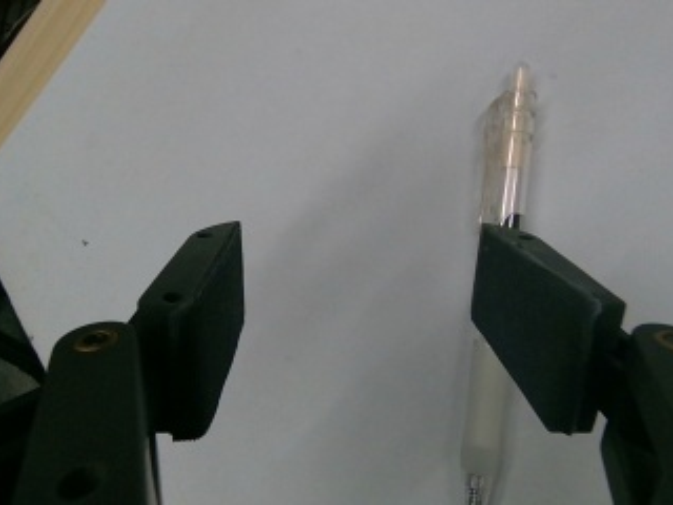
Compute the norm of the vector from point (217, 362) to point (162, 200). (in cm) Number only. 15.6
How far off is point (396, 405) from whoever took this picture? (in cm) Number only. 16.3
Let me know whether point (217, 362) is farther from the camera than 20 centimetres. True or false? False
